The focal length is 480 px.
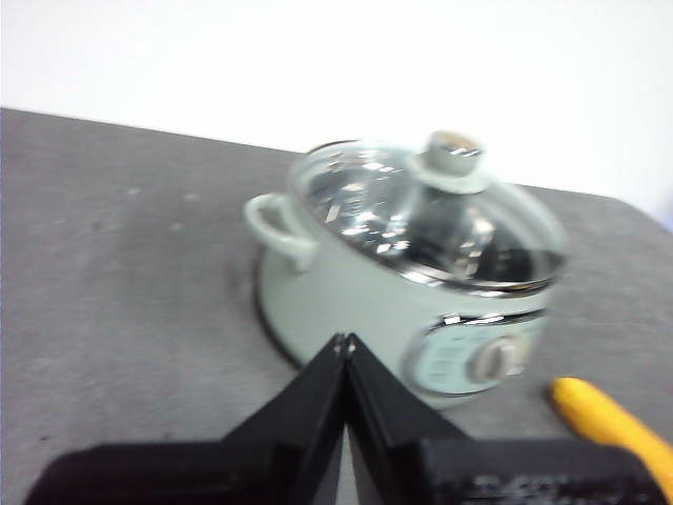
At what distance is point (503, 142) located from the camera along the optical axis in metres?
0.925

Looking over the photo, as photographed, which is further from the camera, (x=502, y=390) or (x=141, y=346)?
(x=502, y=390)

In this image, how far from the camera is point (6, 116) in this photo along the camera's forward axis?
0.650 meters

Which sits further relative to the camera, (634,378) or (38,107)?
(38,107)

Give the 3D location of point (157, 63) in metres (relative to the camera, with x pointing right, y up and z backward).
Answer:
(-0.269, 0.273, -0.691)

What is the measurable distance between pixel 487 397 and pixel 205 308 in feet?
0.886

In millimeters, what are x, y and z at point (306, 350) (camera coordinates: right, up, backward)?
(-30, -77, -376)

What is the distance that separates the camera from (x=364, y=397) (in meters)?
0.094

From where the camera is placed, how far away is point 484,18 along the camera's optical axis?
2.525 ft

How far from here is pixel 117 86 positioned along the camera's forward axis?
0.695m

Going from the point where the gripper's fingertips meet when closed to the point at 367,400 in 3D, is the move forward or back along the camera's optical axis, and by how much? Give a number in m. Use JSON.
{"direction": "back", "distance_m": 0.041}

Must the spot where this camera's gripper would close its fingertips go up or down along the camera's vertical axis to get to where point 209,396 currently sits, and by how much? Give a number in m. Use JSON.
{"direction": "down", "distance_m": 0.080}

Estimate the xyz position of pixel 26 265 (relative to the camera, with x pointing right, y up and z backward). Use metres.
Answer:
(-0.279, -0.011, -0.422)

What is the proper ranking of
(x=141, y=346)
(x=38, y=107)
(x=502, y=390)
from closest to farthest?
(x=141, y=346) → (x=502, y=390) → (x=38, y=107)

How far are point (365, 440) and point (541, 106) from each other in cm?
93.6

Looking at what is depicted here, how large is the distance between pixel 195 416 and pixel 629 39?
3.098 feet

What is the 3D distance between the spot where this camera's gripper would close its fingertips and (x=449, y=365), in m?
0.220

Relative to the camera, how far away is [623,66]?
2.914 ft

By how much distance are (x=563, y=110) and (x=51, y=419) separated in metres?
0.938

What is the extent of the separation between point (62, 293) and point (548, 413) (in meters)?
0.442

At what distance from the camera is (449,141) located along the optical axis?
1.218 feet

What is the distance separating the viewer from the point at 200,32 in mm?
682

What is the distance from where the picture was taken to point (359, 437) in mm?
99

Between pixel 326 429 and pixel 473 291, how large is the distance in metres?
0.234

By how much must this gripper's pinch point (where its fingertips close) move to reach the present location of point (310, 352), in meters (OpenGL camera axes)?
(-0.026, -0.051, -0.241)

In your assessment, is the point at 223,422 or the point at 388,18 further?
the point at 388,18

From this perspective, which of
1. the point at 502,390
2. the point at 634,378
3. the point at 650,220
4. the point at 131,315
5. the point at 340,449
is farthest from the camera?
the point at 650,220
